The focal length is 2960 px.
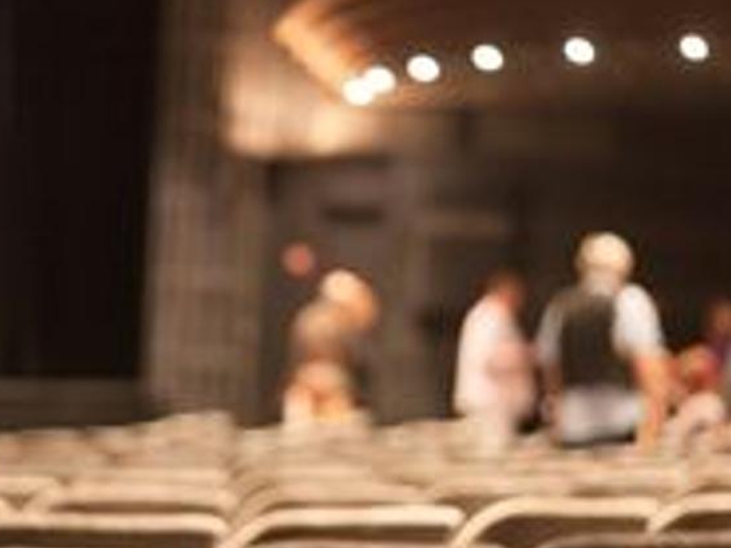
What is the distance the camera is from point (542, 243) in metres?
18.3

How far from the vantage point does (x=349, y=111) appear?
18364 mm

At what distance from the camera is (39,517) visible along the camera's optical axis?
4.59m

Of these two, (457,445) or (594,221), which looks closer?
(457,445)

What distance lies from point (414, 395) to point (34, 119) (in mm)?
2910

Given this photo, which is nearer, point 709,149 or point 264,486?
point 264,486

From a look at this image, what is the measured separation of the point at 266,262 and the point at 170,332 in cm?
81

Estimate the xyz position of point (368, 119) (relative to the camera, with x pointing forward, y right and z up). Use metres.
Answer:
(18.34, 0.02, 0.96)

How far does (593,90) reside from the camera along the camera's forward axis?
51.1 ft

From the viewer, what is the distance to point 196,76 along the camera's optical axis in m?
18.4

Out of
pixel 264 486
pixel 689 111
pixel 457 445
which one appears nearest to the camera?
pixel 264 486

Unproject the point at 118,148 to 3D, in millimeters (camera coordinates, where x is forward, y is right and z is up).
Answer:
(18143, -1516, 773)

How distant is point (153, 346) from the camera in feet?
59.3

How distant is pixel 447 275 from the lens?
18372 millimetres

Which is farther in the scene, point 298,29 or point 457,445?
point 298,29

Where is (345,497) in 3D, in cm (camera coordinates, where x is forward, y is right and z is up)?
(576, -4, -44)

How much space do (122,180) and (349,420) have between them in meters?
3.65

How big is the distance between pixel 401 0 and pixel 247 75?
3600 millimetres

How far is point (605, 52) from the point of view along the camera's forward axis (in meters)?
14.4

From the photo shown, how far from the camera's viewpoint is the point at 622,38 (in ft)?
46.1

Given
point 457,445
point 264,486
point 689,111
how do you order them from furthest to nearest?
point 689,111
point 457,445
point 264,486

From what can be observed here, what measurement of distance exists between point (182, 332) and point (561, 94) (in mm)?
3355

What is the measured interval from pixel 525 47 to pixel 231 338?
417 centimetres
